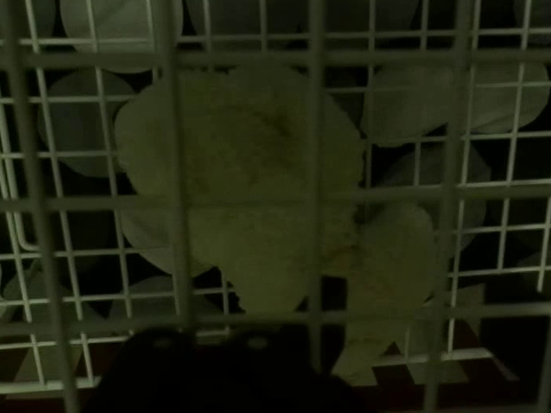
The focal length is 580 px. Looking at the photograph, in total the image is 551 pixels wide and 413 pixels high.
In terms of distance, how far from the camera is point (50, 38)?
18.48 inches

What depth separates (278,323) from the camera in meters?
0.14

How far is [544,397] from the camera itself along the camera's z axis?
0.467ft

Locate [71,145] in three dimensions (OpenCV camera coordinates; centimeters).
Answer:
(-17.6, -5.2, 52.1)

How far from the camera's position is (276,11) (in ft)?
1.58

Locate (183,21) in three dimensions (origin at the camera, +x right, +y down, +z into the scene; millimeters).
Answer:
(-73, -149, 487)

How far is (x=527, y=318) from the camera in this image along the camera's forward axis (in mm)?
153

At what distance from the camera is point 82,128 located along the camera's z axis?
51.5 centimetres

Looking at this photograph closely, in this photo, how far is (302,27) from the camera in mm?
488

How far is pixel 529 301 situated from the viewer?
0.472 feet

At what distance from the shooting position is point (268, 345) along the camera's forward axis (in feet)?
0.39
